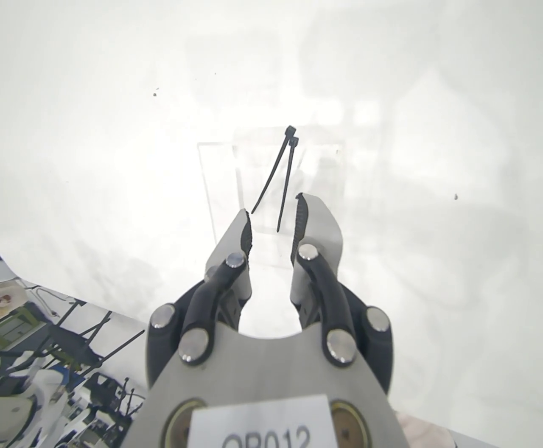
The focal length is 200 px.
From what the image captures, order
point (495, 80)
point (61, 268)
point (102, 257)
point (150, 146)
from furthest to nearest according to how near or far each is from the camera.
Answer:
point (61, 268), point (102, 257), point (150, 146), point (495, 80)

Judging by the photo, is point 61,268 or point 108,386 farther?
point 108,386

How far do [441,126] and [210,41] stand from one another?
160 mm

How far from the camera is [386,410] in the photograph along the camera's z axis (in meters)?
0.055

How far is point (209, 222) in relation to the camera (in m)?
0.203

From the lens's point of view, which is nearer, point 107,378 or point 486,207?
point 486,207

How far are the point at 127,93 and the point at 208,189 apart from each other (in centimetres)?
10.7

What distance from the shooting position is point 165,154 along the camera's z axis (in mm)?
183

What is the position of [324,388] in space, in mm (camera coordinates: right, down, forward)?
(15, 53, 57)

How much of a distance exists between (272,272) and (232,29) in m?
0.203

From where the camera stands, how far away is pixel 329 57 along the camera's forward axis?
0.117 metres

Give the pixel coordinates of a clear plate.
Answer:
[220, 191]

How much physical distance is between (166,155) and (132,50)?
80mm

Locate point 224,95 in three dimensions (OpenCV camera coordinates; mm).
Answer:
(-39, -89, 144)

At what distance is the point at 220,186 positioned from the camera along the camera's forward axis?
180 mm

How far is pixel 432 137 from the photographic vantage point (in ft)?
0.386

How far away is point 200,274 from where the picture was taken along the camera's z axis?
0.806 feet

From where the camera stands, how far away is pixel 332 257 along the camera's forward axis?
0.268 ft
